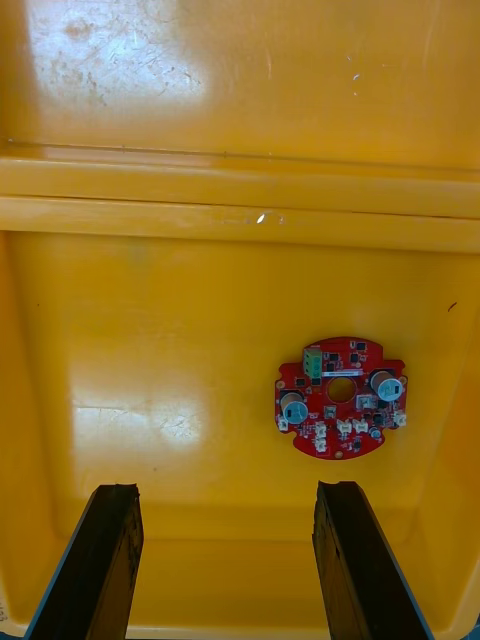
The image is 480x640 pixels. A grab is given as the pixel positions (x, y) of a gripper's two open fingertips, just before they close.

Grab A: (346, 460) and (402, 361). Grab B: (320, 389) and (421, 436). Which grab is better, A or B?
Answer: A

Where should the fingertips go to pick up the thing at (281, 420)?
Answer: [[355, 459], [373, 354]]

